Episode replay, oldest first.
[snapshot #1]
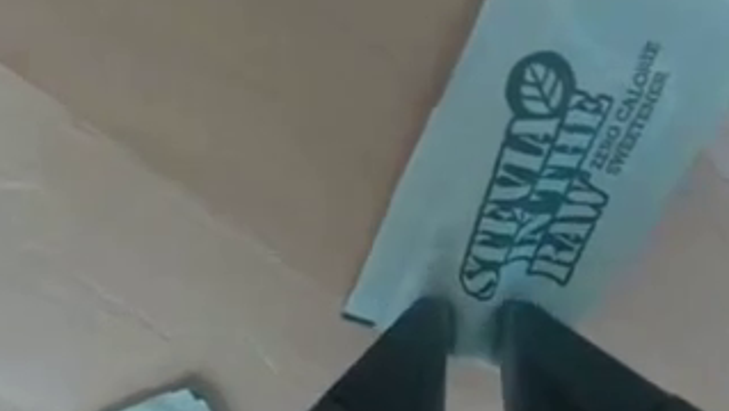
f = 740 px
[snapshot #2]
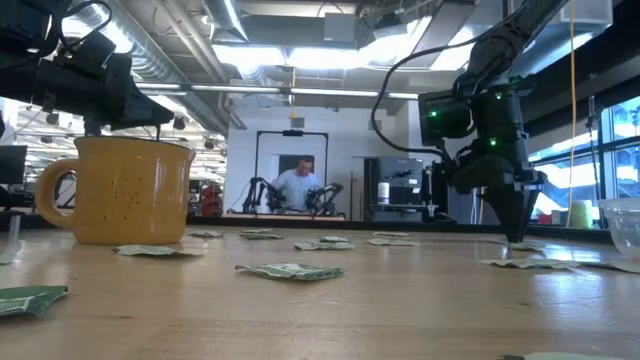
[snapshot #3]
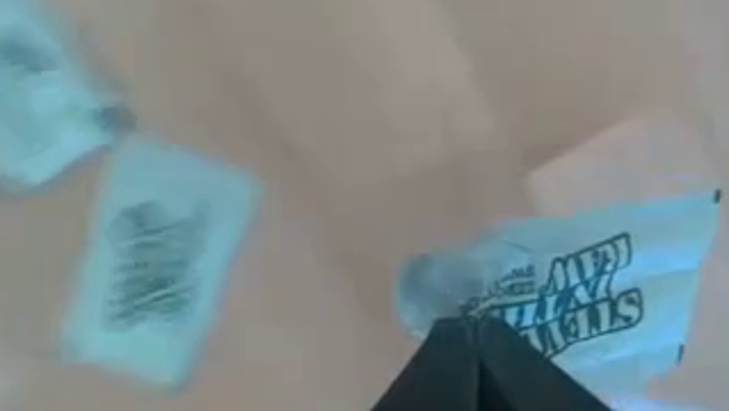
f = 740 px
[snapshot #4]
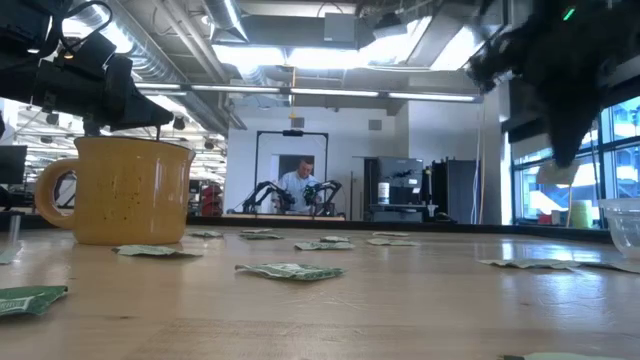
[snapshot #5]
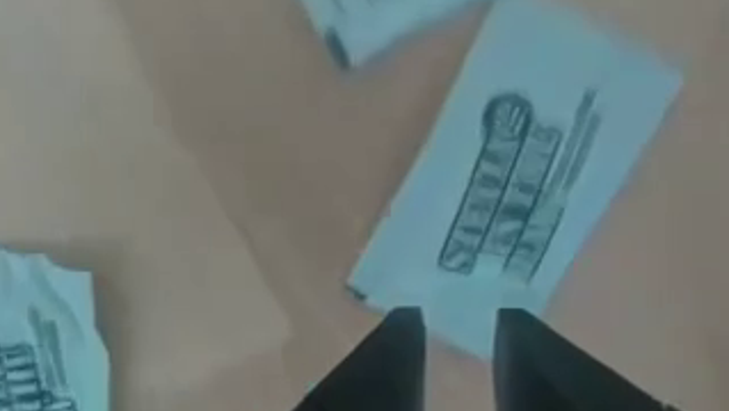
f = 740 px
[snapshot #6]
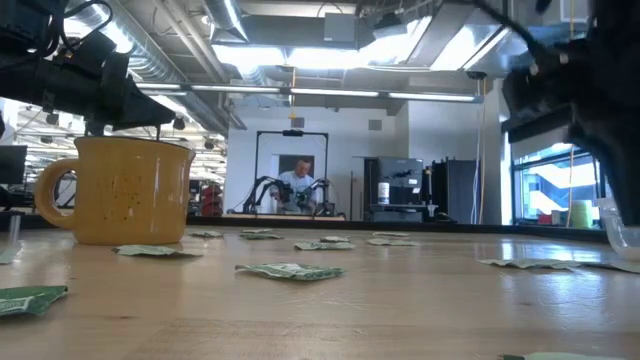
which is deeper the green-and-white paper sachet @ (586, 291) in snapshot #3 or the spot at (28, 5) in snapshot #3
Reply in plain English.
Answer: The spot at (28, 5) in snapshot #3 is the farther one.
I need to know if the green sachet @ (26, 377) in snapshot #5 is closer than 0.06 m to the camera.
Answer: no
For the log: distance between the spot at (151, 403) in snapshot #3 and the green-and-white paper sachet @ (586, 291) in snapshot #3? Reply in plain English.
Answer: Estimated: 0.122 m.
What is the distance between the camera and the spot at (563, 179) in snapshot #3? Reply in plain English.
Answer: 0.191 m or so.
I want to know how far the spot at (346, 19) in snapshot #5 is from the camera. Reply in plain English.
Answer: 0.119 m or so.
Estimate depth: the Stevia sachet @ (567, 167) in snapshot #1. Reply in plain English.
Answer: 0.086 m.
